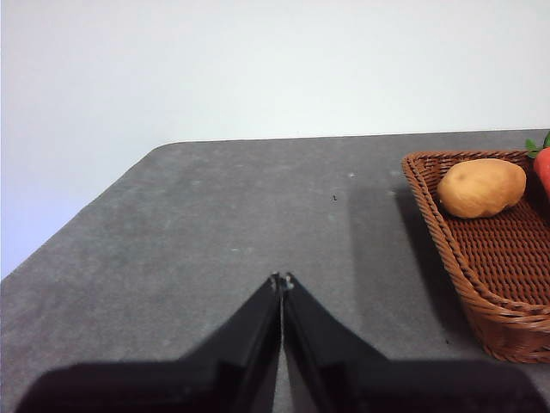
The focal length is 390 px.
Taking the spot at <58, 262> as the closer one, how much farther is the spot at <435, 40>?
259 mm
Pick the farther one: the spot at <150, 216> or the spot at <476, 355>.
the spot at <150, 216>
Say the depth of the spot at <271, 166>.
635 mm
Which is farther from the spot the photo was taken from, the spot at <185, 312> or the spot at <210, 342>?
the spot at <185, 312>
